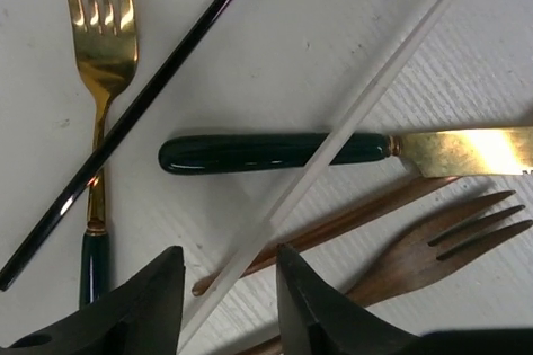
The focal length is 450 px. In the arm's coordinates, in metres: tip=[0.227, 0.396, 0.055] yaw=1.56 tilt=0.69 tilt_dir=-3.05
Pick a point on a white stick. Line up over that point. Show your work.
White stick: at (259, 233)
Spot straight below the gripper: (238, 232)
Error right in the picture ≈ 0.008 m
Error up in the picture ≈ 0.000 m
Picture right, in the arm's axes = (cos(yaw), sin(yaw)) = (cos(1.56), sin(1.56)) = (0.011, 1.000)
Picture up, in the arm's axes = (-sin(yaw), cos(yaw)) = (-1.000, 0.011)
Move = error right × picture right + error up × picture up = 0.008 × (0.011, 1.000) + 0.000 × (-1.000, 0.011) = (0.000, 0.008) m
New position = tip + move = (0.227, 0.396) + (0.000, 0.008) = (0.227, 0.404) m
Distance to move = √(0.000² + 0.008²) = 0.008 m
Lined up before the move (within 0.02 m)? 0.008 < 0.02, so yes
